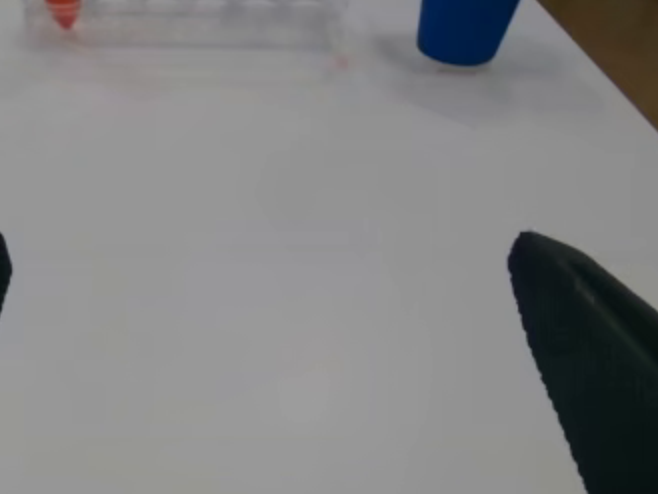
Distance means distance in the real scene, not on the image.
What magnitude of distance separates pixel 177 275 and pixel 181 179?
3.21 inches

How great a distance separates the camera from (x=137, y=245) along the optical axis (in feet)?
1.09

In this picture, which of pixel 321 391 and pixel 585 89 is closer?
pixel 321 391

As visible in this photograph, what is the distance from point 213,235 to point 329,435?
132mm

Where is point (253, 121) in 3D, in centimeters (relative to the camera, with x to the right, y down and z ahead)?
(-5.2, -8.4, 43.7)

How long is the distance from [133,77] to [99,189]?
0.454ft

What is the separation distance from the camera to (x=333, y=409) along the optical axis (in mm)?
276

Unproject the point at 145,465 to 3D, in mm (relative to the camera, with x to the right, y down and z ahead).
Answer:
(-71, 85, 240)

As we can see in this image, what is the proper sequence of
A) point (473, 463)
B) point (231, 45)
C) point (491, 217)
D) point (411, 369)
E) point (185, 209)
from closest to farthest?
point (473, 463), point (411, 369), point (185, 209), point (491, 217), point (231, 45)

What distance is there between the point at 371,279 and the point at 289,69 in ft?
0.74

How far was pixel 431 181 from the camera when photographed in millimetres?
411

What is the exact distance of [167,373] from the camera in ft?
0.90

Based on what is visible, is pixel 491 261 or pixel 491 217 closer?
pixel 491 261

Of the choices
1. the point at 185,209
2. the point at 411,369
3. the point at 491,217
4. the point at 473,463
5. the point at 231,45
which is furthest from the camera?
the point at 231,45

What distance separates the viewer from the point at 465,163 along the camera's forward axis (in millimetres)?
431

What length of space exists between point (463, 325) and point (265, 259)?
0.10m

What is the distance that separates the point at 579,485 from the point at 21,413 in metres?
0.23

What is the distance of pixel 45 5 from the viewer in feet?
1.53

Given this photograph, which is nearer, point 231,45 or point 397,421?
point 397,421

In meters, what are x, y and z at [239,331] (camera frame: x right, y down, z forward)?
(-0.042, 0.039, 0.299)

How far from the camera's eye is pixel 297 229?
360mm

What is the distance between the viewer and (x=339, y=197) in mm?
387

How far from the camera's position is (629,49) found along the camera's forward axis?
247.5 cm
